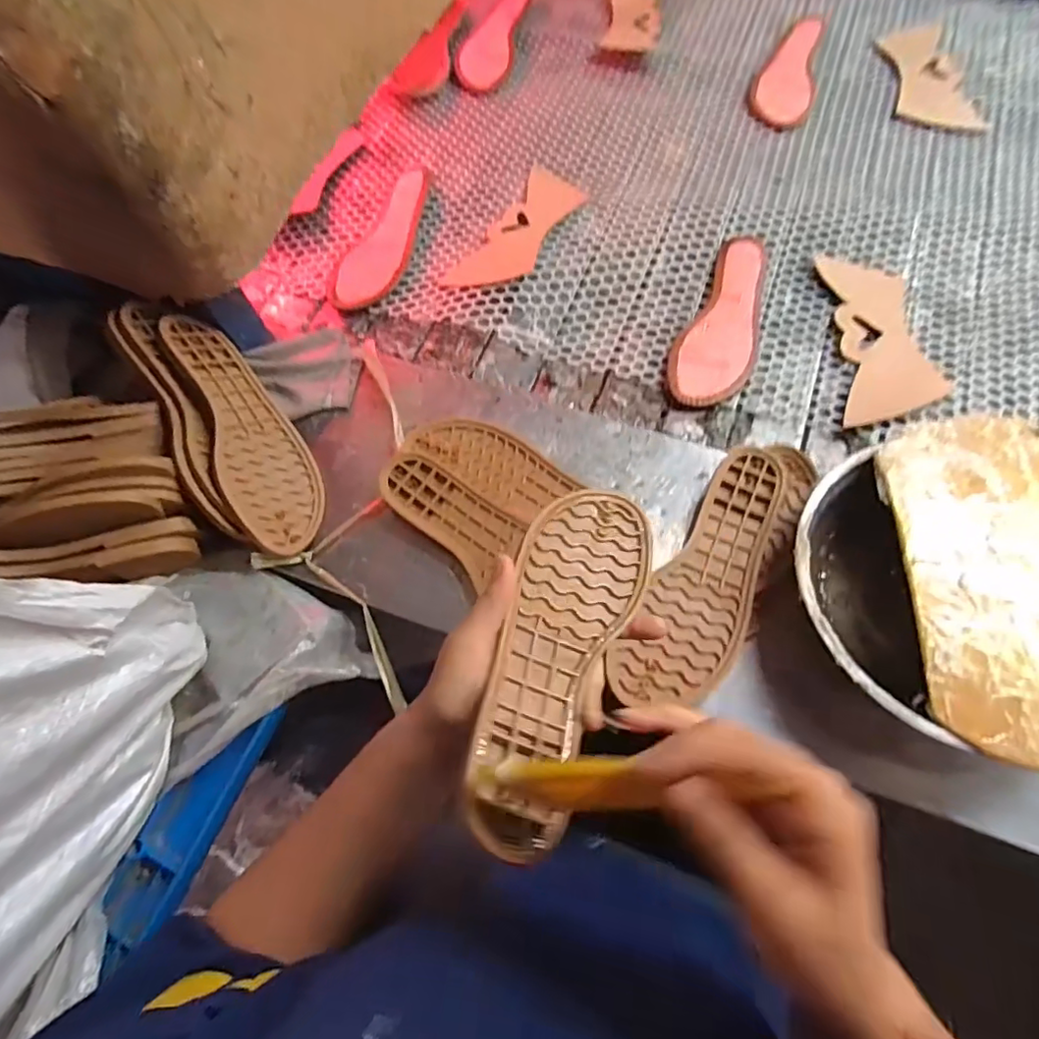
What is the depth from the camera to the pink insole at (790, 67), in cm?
75.6
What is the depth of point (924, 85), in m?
0.734
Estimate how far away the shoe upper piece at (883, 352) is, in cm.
57.7
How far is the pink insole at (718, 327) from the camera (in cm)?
59.5
